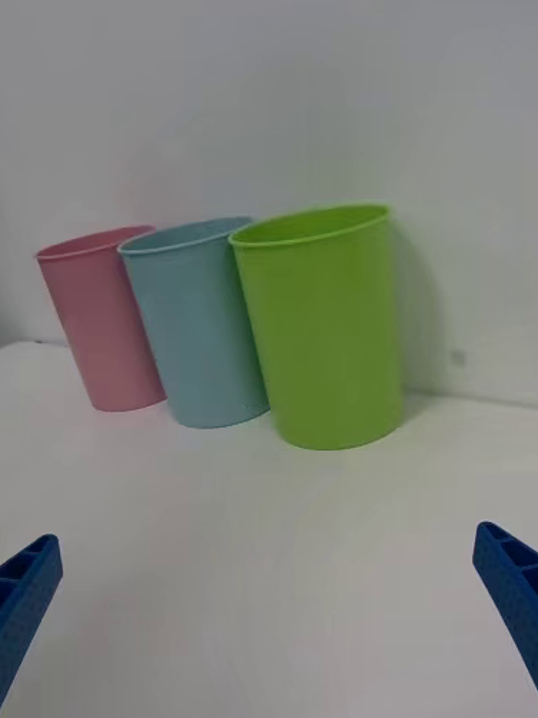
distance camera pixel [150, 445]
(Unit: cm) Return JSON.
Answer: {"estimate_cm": 65.1}
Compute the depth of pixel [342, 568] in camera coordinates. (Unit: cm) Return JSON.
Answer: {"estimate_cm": 42.1}
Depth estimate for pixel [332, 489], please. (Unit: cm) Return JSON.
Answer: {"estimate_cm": 51.2}
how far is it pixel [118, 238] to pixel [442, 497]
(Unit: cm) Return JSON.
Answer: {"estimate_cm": 54.5}
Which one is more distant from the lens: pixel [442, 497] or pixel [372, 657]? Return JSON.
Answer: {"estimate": "pixel [442, 497]"}
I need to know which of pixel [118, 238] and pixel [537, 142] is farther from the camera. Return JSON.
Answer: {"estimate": "pixel [118, 238]"}
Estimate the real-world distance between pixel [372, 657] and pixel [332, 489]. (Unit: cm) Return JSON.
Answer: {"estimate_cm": 17.8}
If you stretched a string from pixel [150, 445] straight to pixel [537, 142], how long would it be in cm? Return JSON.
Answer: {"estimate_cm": 48.7}
